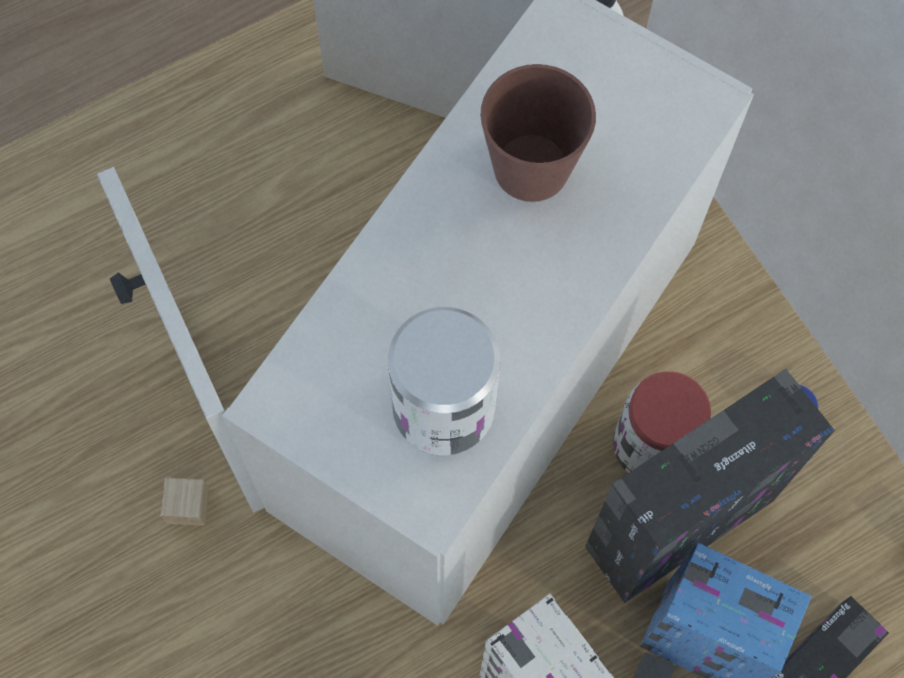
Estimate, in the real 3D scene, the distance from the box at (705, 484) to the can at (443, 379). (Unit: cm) Approximately 27 centimeters.
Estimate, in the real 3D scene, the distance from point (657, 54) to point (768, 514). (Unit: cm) Approximately 44 centimeters.
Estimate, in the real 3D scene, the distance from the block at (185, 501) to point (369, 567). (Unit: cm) Approximately 18 centimeters.
